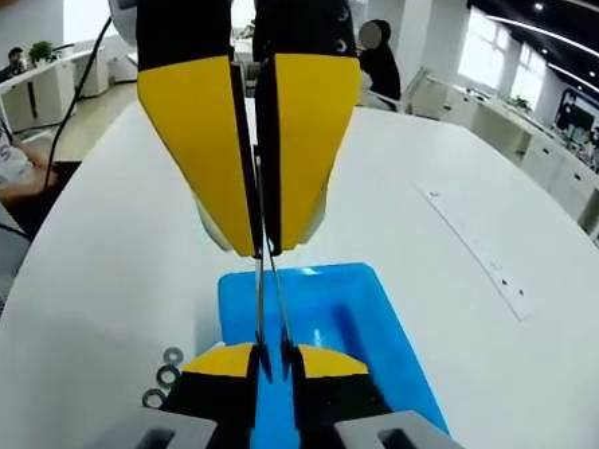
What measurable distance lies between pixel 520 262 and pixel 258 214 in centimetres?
46.1

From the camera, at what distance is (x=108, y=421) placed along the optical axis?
131 mm

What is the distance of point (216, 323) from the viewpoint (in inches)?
8.66

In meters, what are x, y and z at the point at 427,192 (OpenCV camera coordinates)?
(0.223, -0.053, 0.458)

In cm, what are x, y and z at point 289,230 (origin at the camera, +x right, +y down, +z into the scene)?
(-0.2, 0.1, 7.0)

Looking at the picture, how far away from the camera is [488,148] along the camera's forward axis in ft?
2.692

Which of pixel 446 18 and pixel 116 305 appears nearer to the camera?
pixel 116 305

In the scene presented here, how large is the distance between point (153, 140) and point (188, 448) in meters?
0.525

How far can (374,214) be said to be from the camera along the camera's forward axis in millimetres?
380

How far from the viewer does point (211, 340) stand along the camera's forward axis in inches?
8.13

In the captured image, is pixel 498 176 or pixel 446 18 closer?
pixel 498 176

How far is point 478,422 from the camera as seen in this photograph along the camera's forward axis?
166mm

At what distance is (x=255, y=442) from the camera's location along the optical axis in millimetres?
148

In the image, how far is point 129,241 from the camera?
270mm

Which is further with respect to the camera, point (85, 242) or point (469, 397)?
point (85, 242)

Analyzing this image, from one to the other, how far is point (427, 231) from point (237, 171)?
363 mm

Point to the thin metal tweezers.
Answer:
[259,295]

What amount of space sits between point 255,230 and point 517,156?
3478 mm
